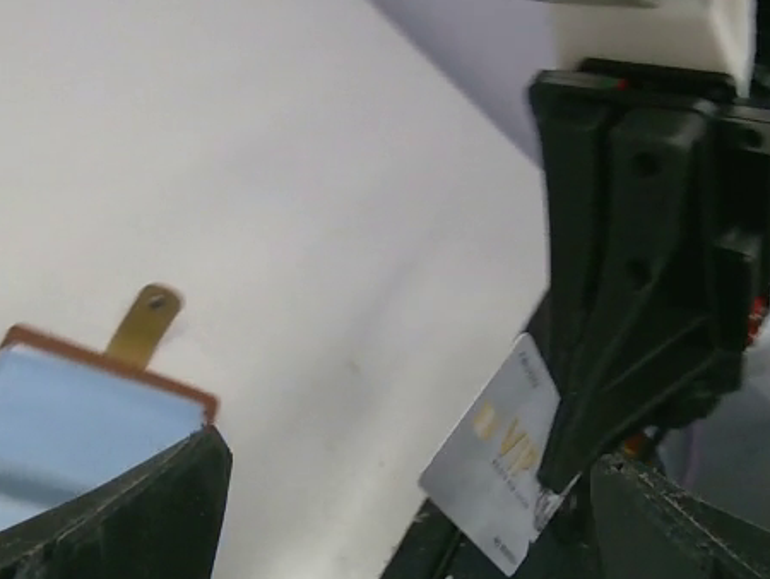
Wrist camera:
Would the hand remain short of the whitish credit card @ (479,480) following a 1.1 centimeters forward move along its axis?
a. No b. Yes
b
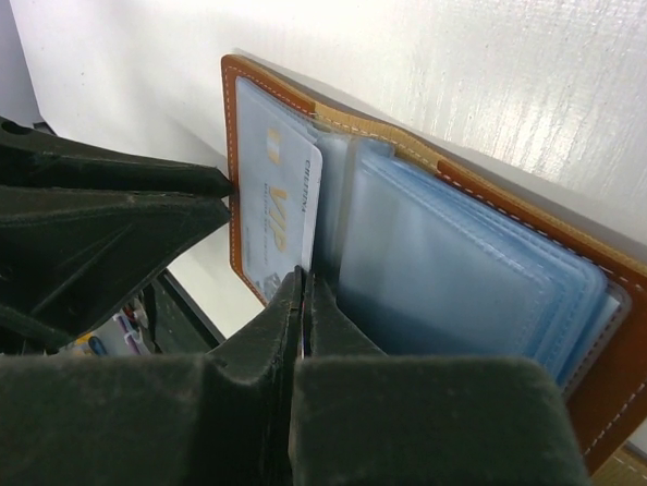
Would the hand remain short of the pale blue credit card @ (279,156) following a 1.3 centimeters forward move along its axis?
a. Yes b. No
a
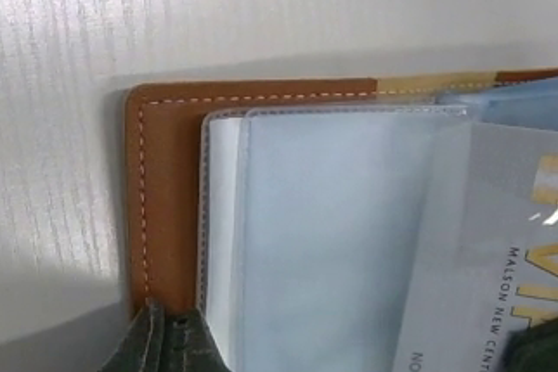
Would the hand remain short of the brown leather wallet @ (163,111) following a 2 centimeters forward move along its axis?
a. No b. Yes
b
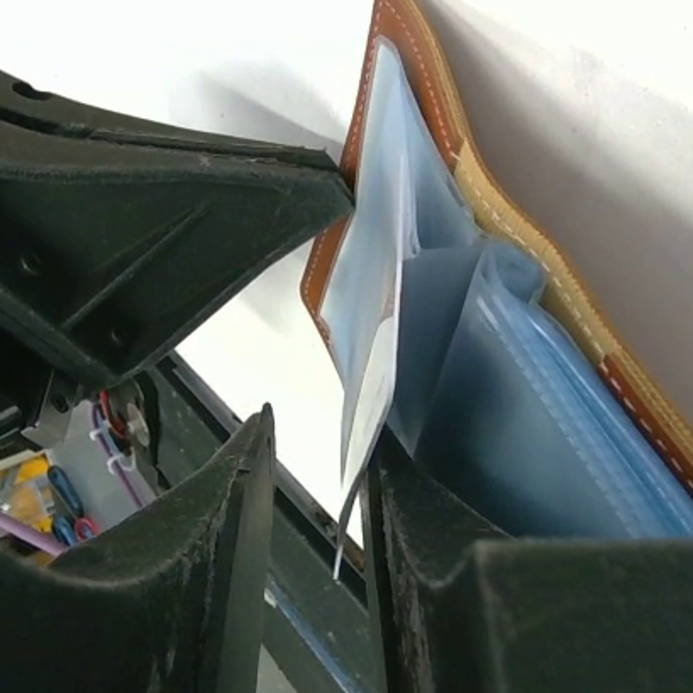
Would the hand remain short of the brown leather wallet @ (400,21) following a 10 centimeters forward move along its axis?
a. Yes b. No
b
